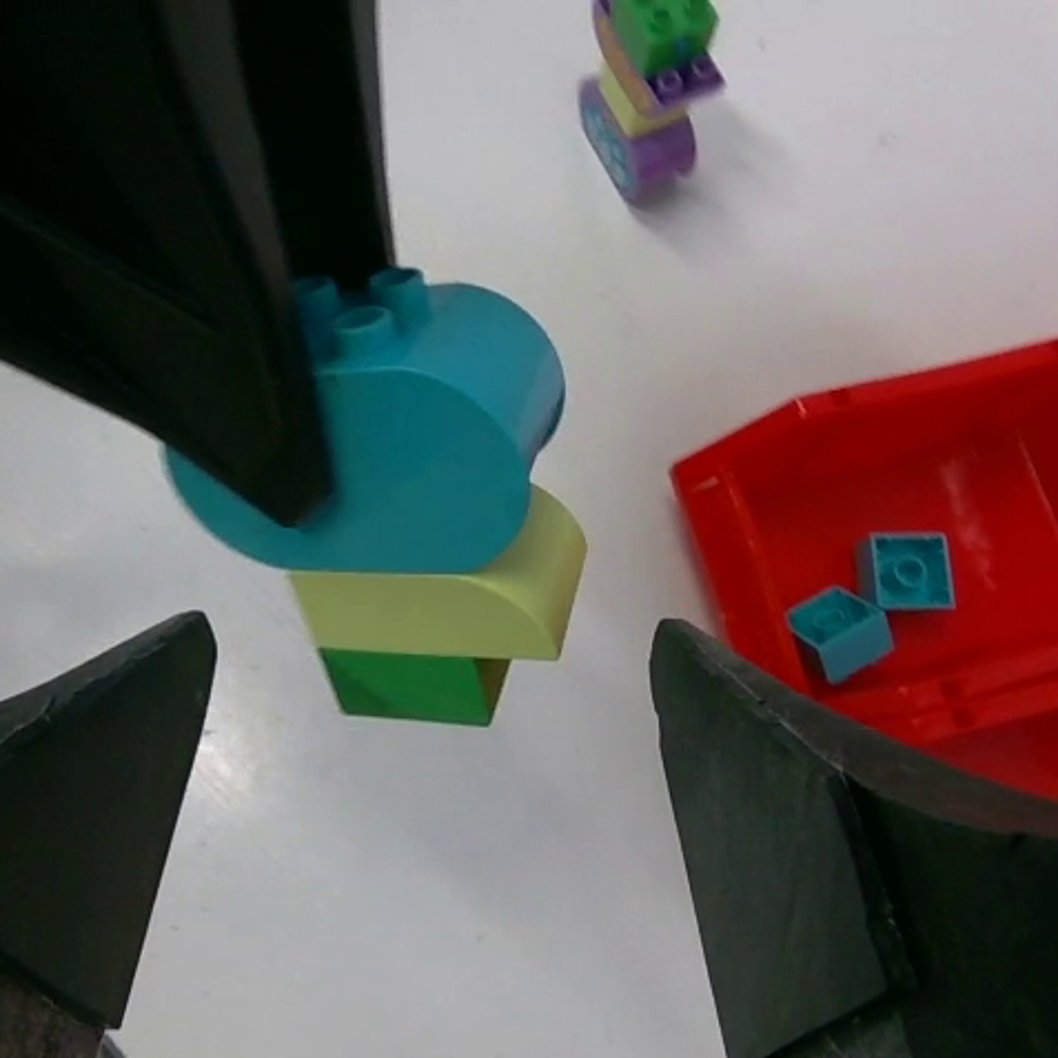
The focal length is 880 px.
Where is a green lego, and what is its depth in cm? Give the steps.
Pixel: (666, 45)
Opposite edges: (619, 38), (710, 38)
Span in the image = 710 − 619 = 91 px
Physical span ≈ 3.6 cm
Distance = focal length × physical span / span in the image = 880 × 3.6 / 91 = 34.8 cm
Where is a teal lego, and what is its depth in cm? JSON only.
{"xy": [438, 375], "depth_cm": 12.0}
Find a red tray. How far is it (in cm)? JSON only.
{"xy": [1014, 453], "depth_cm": 39.7}
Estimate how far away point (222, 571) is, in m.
0.396
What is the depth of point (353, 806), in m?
0.370
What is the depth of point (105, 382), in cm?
12.3
